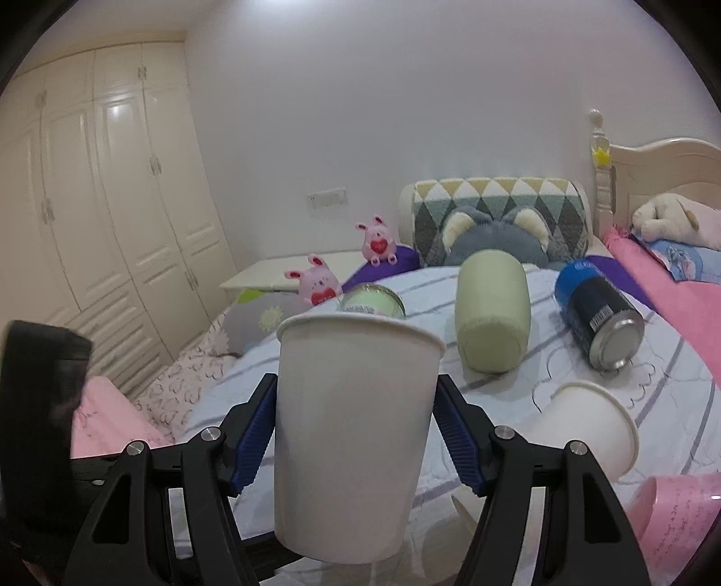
Input: If you measured straight from the pale green roll at (491, 311) to the white paper cup at (351, 433) with a ruler, what would you get?
Output: 16.0 cm
Input: If you measured straight from the spot at pixel (266, 142) to the spot at pixel (316, 206) with a ruler, what would you get?
Output: 48.4 cm
Input: If you measured straight from the spot at pixel (536, 119) to the spot at pixel (518, 272) with a ruler, what would you get?
Output: 98.0 cm
Input: If you measured straight from the spot at pixel (234, 176) to the spot at pixel (149, 210) with a ruler, what would you get?
Output: 58.1 cm
Input: Please tell me the depth of the white paper cup at (351, 433) as seen from the camera.
Output: 7.9 cm
Input: Camera distance of the pale green roll at (491, 311)?
Output: 19.4 cm
Input: Camera-to-spot at pixel (149, 210) range?
Output: 126.4 cm
